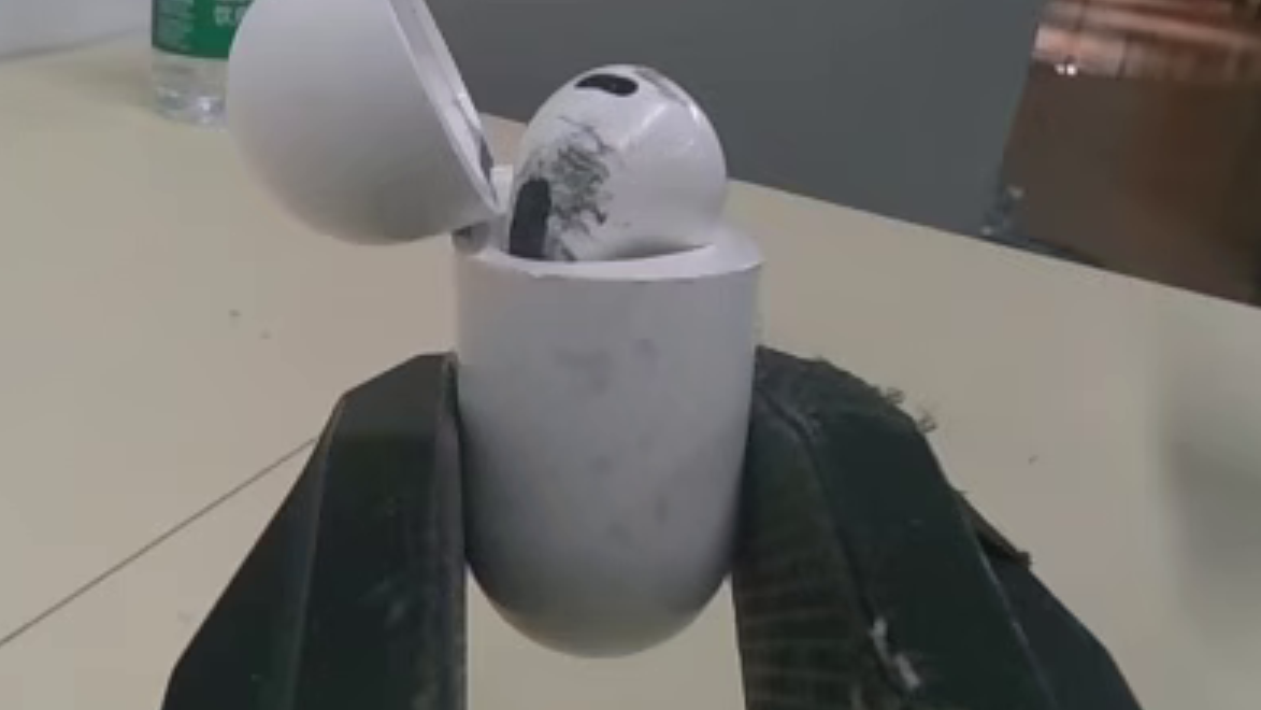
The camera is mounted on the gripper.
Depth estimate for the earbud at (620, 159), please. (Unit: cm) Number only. 8
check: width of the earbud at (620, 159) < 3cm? yes
